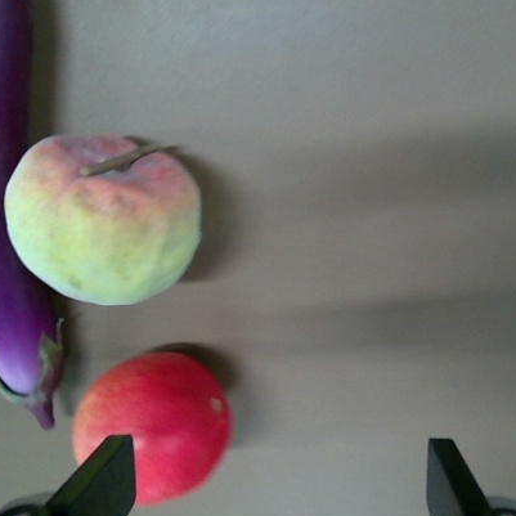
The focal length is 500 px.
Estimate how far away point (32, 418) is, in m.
0.325
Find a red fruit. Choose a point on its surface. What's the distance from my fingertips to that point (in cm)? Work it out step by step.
Where the fingertips would meet: pixel (285, 449), depth ≈ 16.4 cm
Red fruit: pixel (162, 398), depth ≈ 24.4 cm
Ahead = object depth - fingertip depth = 24.4 - 16.4 = 8.0 cm
Right of the fingertips ≈ -6.6 cm
Down from the fingertips ≈ 0.4 cm
Total distance = sqrt(ahead^2 + right^2 + down^2) = sqrt(8.0^2 + (-6.6)^2 + 0.4^2) = 10.4 cm
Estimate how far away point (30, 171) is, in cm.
19.5
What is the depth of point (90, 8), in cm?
23.0
